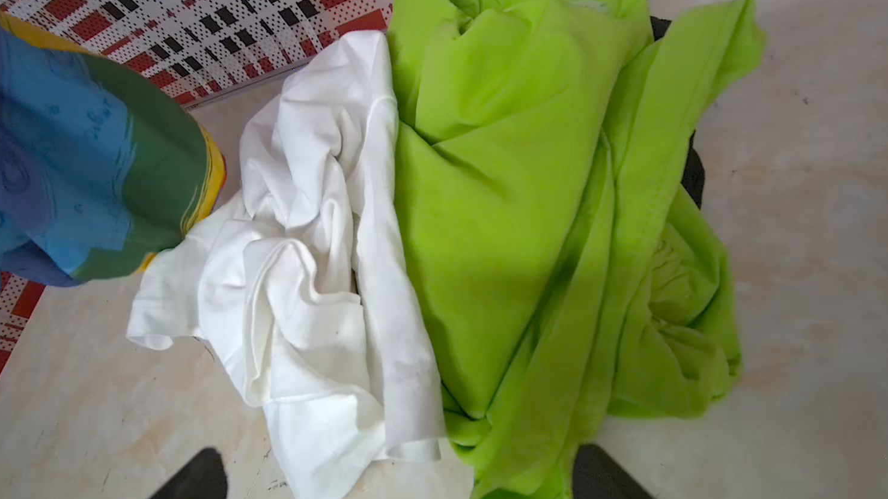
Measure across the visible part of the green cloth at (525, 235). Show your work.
Real span ~ 16.6 cm
Opposite edges: (400, 227), (724, 250)
Span in the image = sqrt((724 - 400)**2 + (250 - 227)**2) = 325 px
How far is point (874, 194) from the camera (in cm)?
20.2
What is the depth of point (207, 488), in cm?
9.2
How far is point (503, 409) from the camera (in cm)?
17.9
